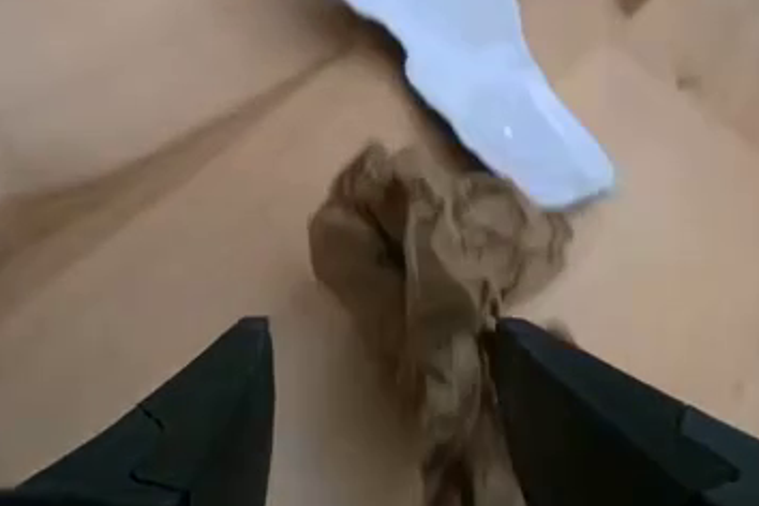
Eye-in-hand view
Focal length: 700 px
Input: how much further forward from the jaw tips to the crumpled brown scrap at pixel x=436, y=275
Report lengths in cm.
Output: 0.9 cm forward.
